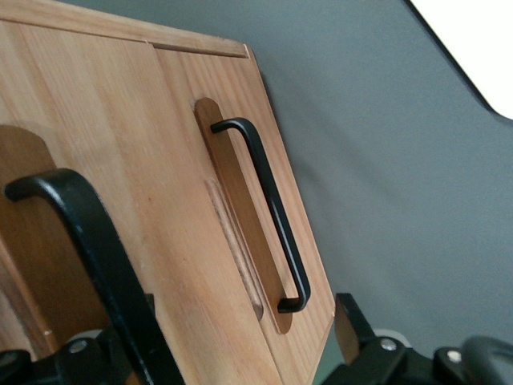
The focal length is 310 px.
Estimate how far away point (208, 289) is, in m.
0.197
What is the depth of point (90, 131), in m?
0.148
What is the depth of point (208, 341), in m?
0.186
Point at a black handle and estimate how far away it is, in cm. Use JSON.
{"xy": [66, 190], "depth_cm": 9.2}
